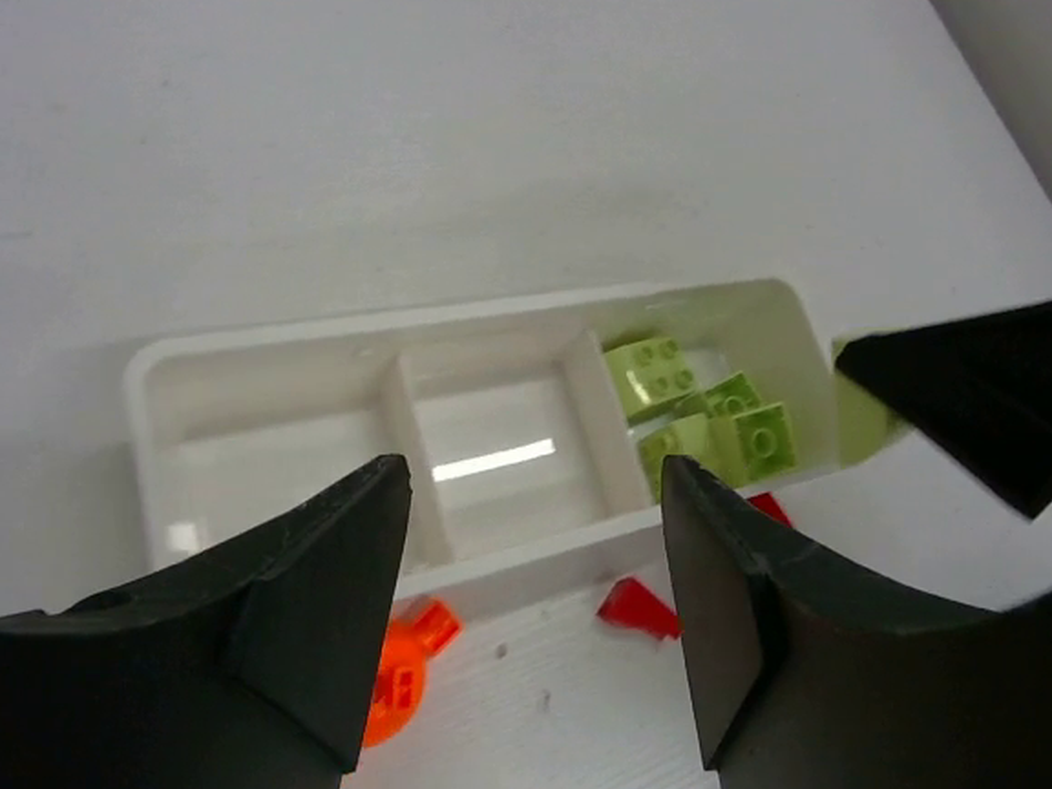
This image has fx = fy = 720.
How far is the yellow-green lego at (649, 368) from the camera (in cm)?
34.6
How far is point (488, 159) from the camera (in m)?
0.380
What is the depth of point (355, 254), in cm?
33.0
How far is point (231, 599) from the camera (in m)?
0.075
